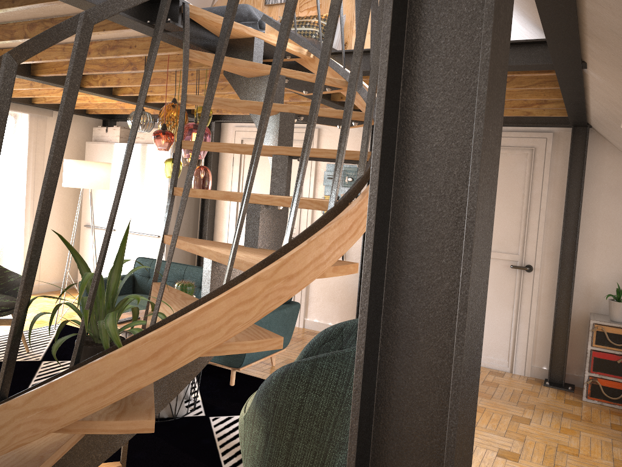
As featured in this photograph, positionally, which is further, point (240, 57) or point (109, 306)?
point (240, 57)

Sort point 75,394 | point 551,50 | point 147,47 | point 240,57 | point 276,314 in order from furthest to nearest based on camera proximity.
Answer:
point 276,314
point 147,47
point 240,57
point 551,50
point 75,394

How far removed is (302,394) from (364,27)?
1.58 metres

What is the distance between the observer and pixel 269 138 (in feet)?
9.47

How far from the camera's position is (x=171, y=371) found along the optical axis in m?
1.60

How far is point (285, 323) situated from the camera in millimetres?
4598

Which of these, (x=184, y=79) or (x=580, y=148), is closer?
(x=184, y=79)

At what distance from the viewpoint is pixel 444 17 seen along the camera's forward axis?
71 cm

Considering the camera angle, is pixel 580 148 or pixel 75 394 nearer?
pixel 75 394

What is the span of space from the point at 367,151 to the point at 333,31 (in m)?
0.50

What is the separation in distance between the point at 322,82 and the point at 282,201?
56cm

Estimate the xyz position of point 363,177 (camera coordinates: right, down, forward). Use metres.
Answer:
(0.21, -0.13, 2.15)

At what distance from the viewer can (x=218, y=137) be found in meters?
6.77

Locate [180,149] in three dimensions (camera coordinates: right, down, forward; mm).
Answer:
(-630, -296, 2602)

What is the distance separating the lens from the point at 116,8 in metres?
1.56

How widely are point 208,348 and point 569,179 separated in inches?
167

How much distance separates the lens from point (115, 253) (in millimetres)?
6861

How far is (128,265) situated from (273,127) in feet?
15.0

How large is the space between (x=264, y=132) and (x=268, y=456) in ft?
5.33

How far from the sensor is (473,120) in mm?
691

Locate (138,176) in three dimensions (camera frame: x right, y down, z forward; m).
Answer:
(-2.14, -0.43, 6.68)

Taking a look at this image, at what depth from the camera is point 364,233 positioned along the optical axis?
5.77 m

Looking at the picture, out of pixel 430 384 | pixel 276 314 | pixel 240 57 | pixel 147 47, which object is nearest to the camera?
pixel 430 384
